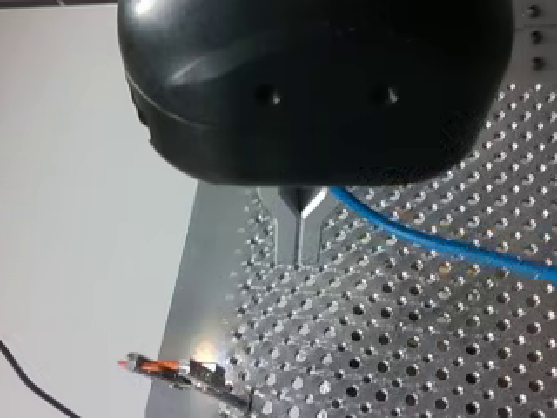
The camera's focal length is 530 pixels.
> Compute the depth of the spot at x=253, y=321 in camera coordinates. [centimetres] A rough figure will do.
Depth: 41 centimetres.
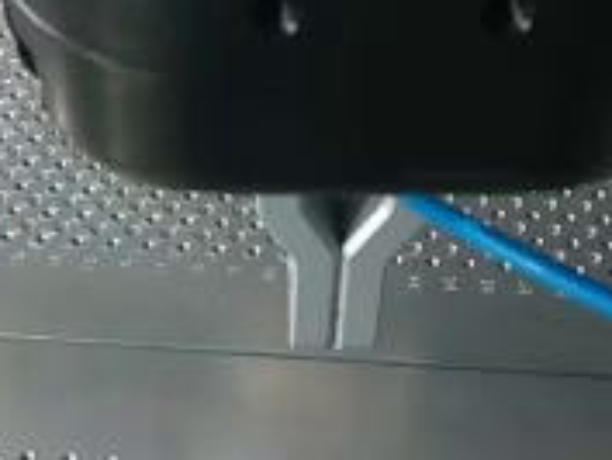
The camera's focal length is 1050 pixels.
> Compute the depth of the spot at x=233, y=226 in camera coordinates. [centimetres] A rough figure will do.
Depth: 60 centimetres.
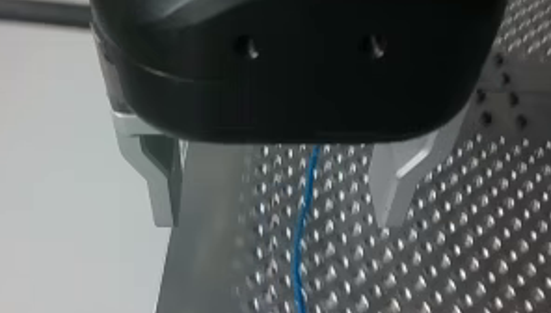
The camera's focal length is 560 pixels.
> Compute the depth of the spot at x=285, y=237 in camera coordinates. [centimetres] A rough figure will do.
Depth: 40 centimetres.
